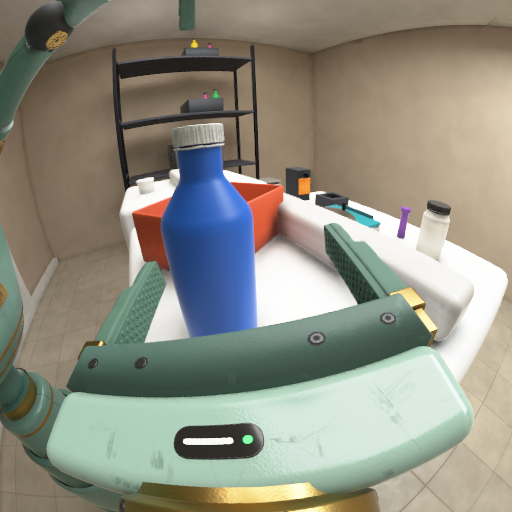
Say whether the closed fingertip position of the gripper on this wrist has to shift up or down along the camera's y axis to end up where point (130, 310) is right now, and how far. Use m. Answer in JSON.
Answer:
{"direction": "down", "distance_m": 0.028}

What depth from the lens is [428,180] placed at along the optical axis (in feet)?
6.729

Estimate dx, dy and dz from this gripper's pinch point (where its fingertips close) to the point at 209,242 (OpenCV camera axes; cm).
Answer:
(-3.1, -1.2, 5.7)

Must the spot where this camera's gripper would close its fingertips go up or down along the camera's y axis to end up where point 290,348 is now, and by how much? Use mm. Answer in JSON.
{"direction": "down", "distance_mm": 23}

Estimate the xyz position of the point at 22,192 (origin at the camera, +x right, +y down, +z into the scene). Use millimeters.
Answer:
(-2689, -731, 1744)

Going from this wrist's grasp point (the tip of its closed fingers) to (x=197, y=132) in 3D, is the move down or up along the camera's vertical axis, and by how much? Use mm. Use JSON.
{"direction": "up", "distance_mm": 108}

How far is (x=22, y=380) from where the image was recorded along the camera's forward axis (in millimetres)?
274

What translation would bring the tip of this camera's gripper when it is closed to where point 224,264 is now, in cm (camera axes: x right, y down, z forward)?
(-2.0, 0.8, 7.3)

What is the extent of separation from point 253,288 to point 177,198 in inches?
5.14

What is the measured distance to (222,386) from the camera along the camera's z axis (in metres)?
0.050

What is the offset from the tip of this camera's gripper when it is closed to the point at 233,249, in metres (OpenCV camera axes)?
(-0.011, -0.006, 0.072)

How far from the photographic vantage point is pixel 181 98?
2.443 metres

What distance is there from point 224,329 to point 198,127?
0.211 meters

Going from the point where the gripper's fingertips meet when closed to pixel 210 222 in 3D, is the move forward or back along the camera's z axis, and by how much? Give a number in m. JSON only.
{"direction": "forward", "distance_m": 0.054}

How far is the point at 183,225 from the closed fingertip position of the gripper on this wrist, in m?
0.081

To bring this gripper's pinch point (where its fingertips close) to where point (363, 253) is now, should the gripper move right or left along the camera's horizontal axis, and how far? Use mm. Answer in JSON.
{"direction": "right", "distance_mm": 62}

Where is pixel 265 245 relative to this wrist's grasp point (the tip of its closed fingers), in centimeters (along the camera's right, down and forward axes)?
(3.2, -2.4, 40.2)

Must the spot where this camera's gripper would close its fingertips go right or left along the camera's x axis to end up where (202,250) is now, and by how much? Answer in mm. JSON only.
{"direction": "left", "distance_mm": 38}

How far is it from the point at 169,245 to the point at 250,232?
8.2 centimetres

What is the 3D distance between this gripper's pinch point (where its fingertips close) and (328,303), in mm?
257
